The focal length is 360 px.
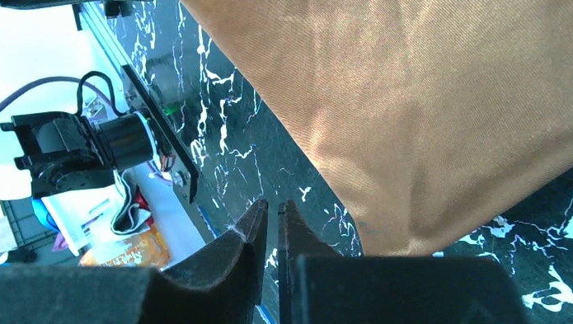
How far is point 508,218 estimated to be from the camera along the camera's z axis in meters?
0.126

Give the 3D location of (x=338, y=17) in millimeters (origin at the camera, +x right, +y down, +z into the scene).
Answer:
(22, -62, 154)

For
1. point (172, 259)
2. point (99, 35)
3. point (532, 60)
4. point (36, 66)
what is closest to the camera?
point (532, 60)

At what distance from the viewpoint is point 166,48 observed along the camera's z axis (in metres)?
0.331

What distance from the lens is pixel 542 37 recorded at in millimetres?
99

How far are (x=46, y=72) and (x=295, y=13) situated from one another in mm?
616

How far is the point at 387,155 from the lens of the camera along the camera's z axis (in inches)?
6.29

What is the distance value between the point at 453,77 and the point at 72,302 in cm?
12.7

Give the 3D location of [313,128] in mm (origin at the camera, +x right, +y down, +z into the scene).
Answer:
(15, -18, 193)

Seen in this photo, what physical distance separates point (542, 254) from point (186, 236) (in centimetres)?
49.6

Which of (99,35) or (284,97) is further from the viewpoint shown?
(99,35)

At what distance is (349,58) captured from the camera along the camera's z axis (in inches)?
6.17

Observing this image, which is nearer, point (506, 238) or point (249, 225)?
point (249, 225)

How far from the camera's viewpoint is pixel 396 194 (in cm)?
16.4

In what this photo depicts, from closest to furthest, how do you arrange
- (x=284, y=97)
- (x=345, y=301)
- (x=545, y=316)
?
1. (x=345, y=301)
2. (x=545, y=316)
3. (x=284, y=97)

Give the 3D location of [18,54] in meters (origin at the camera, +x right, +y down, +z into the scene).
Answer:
(-0.424, -0.170, 0.564)

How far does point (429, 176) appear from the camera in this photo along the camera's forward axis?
14.6 centimetres

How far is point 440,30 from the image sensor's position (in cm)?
12.1

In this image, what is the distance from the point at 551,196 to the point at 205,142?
27.8cm

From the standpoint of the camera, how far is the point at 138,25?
371 millimetres

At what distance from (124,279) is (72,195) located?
30.69 inches

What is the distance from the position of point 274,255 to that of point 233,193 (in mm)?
67

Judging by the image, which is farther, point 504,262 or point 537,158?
point 504,262
